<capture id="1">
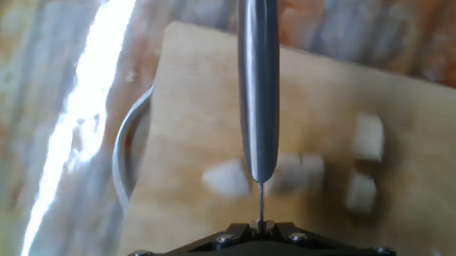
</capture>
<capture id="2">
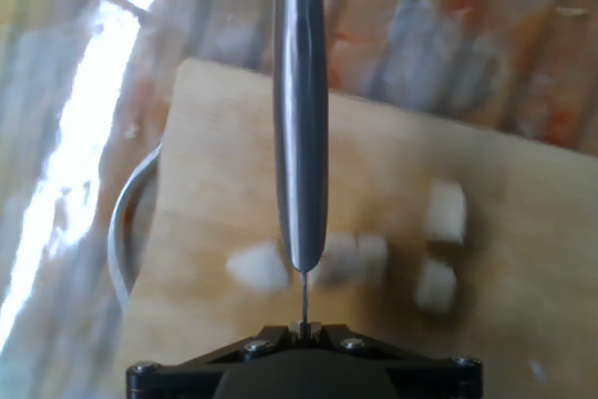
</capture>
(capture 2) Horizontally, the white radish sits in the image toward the right.
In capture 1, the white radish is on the right.
